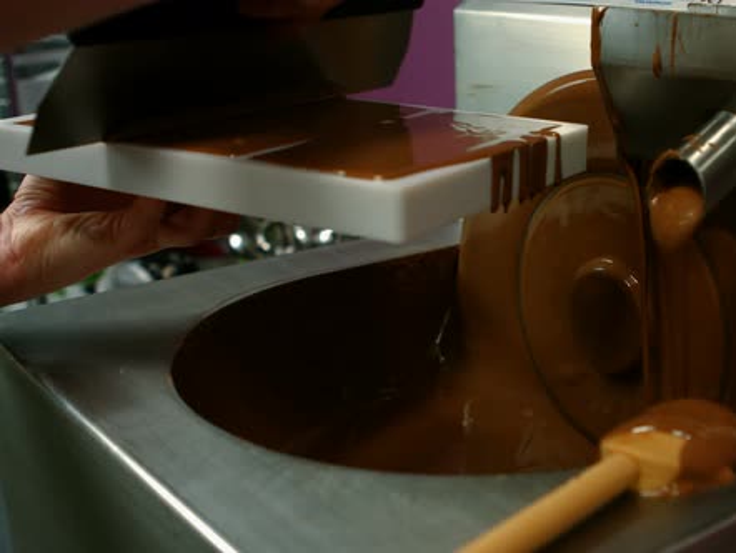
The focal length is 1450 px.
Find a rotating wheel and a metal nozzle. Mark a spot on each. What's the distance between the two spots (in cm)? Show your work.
Rotating wheel: at (588, 302), depth ≈ 104.4 cm
Metal nozzle: at (715, 157), depth ≈ 84.8 cm
Gap across the image ≈ 10.8 cm
Depth gap = 104.4 − 84.8 = 19.6 cm
Total distance = √(gap across the image² + depth gap²) = √(10.8² + 19.6²) = 22.4 cm
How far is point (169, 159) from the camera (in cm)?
90.5
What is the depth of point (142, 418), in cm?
90.7
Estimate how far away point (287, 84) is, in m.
1.03
